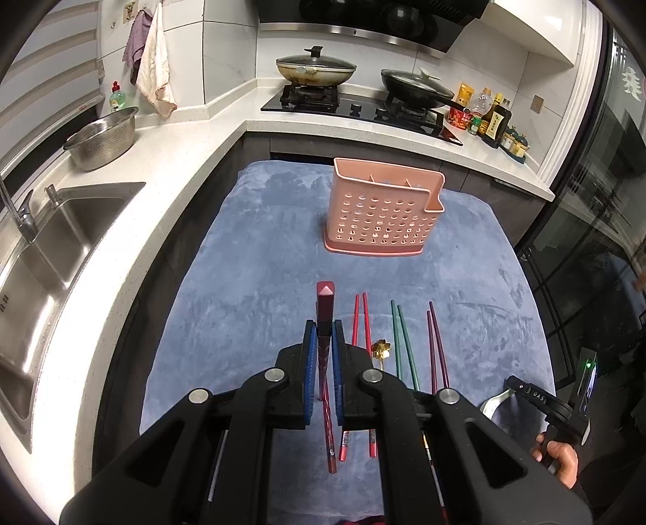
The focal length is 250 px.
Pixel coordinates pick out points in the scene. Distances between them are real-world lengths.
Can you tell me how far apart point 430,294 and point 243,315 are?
298 millimetres

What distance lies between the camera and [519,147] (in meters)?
0.835

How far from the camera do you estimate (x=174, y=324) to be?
1.006ft

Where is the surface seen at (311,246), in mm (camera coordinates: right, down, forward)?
(-21, -28, 426)

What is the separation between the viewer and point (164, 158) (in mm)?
477

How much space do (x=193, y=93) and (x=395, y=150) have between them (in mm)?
690

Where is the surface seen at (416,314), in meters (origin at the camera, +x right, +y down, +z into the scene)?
(0.145, 0.081, 0.363)

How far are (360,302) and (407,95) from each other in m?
0.853

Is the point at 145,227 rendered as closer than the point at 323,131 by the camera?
Yes

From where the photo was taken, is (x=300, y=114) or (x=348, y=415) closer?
(x=348, y=415)

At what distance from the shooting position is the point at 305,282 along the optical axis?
1.242 feet

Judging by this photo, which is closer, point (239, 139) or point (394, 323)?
point (394, 323)

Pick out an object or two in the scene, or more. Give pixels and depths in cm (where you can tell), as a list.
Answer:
- single dark-red chopstick (325, 307)
- blue cloth (250, 283): 36.7 cm

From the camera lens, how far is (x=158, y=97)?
1.666ft

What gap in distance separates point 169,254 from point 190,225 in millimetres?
95

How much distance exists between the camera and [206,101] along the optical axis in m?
0.614

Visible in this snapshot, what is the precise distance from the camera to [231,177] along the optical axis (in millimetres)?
684

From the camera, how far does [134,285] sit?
28.7cm
